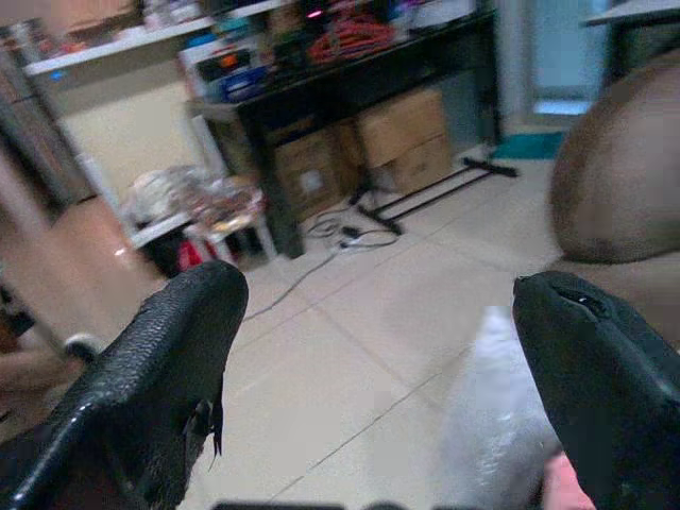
Say which is nearer to the lens: pixel x=412, y=421 or pixel x=582, y=308. -> pixel x=582, y=308
Estimate depth: pixel x=219, y=252. Use cm. Number only. -> 176.9
Kindly provide the distance between pixel x=611, y=28 and pixel x=412, y=421. Use cm. Number only. -> 104.8
What's the distance to pixel x=638, y=339 from the camera position? Use cm. Number only. -> 6.7
Say which is more distant from the camera: pixel x=611, y=28 or pixel x=183, y=299. -> pixel x=611, y=28
How far is pixel x=209, y=286 from where the picture was taken? Use cm. Number only. -> 8.3
